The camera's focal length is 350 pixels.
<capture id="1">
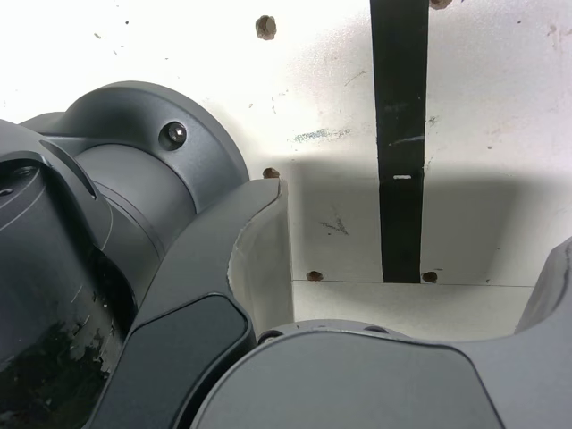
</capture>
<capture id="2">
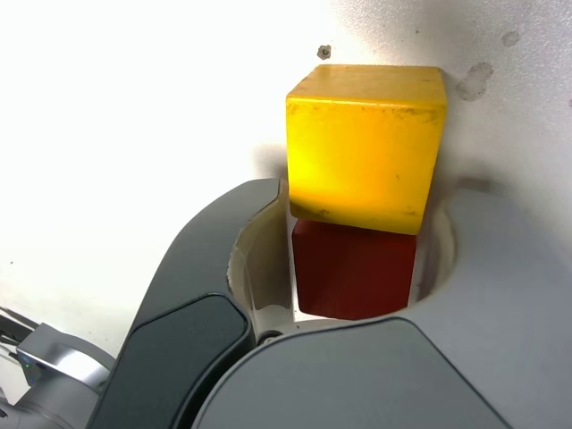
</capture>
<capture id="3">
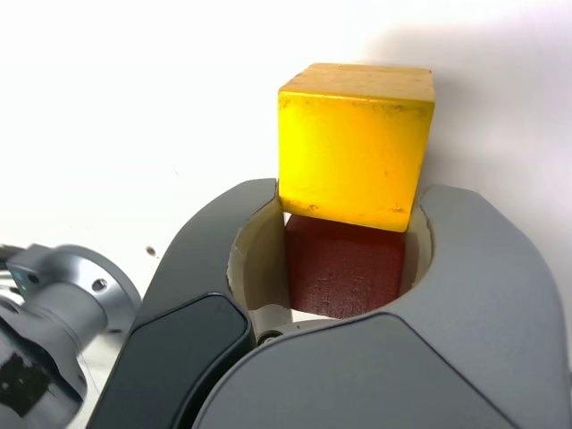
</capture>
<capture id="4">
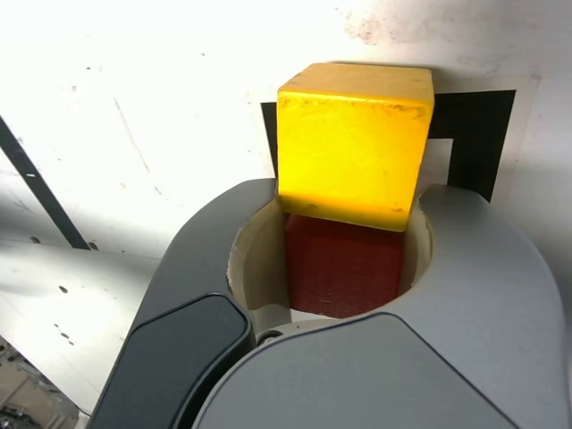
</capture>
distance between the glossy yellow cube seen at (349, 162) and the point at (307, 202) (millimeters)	19
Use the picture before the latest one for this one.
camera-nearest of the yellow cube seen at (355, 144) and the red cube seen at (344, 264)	yellow cube
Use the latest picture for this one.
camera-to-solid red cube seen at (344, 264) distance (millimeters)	114
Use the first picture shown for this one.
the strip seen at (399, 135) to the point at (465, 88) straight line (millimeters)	30
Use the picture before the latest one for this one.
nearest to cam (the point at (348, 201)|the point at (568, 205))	point at (348, 201)
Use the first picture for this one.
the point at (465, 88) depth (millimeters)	135
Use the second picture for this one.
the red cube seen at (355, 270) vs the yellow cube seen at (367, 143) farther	red cube
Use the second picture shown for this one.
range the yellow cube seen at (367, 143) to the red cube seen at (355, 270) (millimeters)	44
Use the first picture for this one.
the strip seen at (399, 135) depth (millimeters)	151
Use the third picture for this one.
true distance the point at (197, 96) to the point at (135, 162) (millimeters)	73
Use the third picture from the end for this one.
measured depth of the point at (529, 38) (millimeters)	100
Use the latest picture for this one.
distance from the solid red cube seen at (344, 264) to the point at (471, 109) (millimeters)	77
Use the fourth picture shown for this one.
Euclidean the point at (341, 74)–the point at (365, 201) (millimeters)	42
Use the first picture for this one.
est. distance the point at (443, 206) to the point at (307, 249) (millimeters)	76
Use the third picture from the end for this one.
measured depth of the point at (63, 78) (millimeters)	161
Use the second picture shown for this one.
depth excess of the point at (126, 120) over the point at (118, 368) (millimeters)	99
